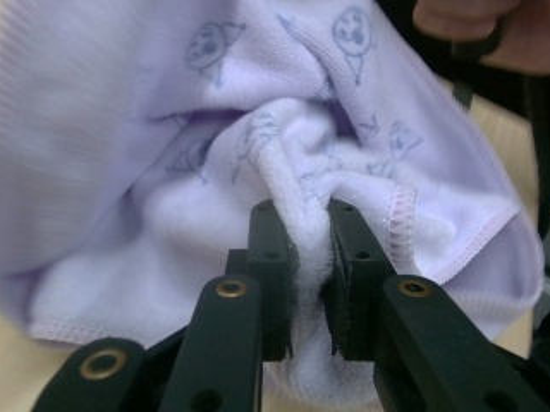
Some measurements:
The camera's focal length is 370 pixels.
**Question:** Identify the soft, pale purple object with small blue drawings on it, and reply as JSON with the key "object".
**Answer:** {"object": "towel"}

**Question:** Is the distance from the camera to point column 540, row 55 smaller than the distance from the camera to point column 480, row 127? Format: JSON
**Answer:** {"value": true}

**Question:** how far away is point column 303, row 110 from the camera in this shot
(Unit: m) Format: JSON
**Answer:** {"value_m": 0.130}

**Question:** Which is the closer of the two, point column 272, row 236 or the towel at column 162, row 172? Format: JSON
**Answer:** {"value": "point column 272, row 236"}

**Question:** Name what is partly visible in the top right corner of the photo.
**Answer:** It is part of a person's hand.

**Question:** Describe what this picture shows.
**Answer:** A black robotic gripper pinches a pale lavender cloth printed with small blue cartoon figures, above a light wood-coloured surface, with part of a person's hand nearby.

